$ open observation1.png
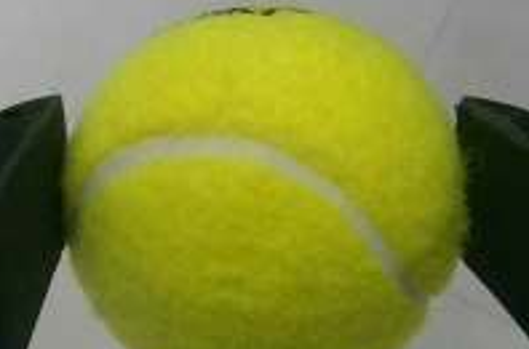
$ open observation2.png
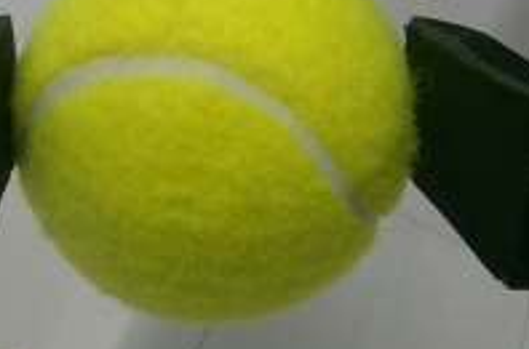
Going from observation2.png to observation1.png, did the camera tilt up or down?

up

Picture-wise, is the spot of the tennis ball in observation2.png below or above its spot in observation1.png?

above

